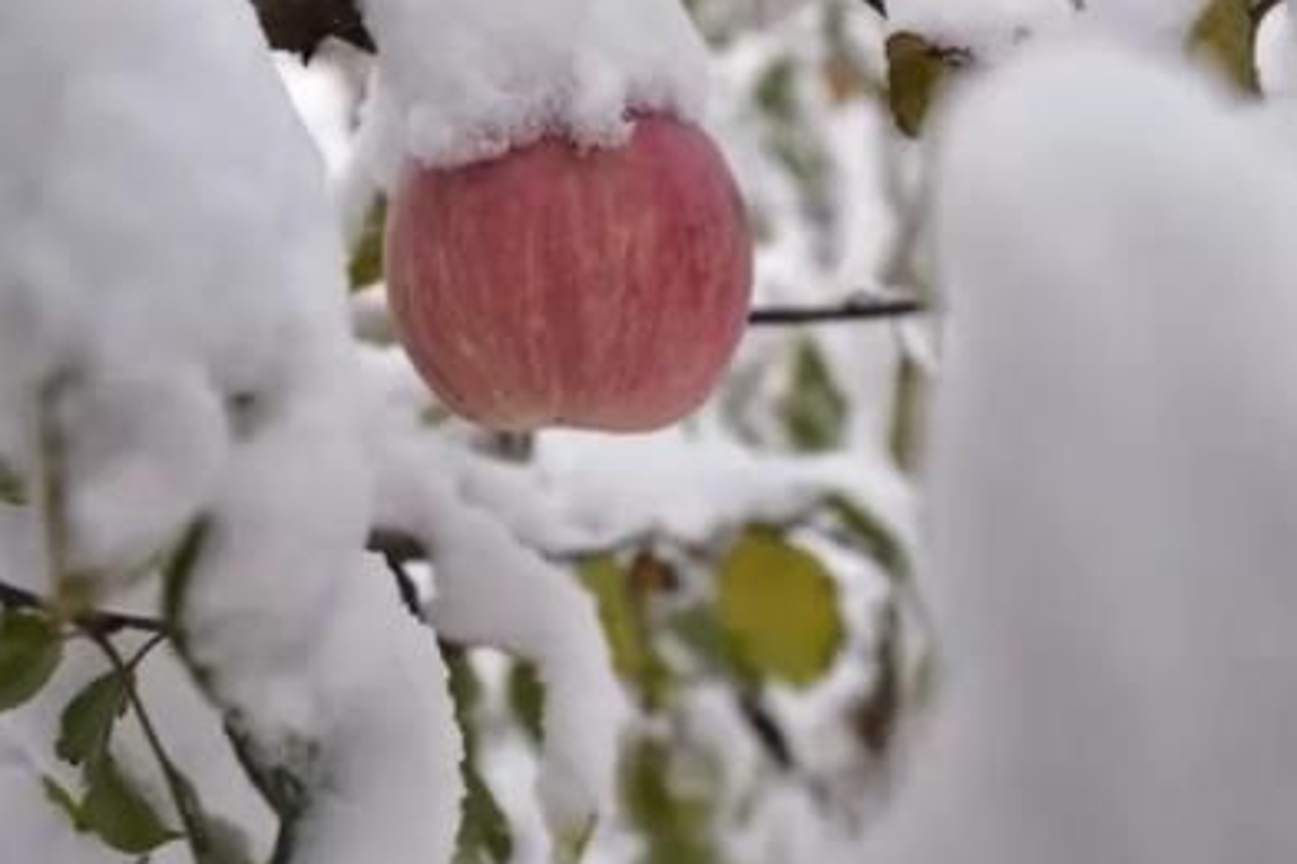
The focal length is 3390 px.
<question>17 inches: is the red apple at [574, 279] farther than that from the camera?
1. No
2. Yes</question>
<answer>2</answer>
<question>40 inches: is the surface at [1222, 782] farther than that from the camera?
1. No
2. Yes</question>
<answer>1</answer>
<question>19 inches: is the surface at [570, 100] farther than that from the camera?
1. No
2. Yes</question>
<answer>2</answer>
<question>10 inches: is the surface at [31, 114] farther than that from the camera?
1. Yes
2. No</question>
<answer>1</answer>
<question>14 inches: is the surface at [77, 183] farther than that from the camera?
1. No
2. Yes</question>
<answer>2</answer>
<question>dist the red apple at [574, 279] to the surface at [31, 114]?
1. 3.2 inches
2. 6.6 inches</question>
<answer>2</answer>
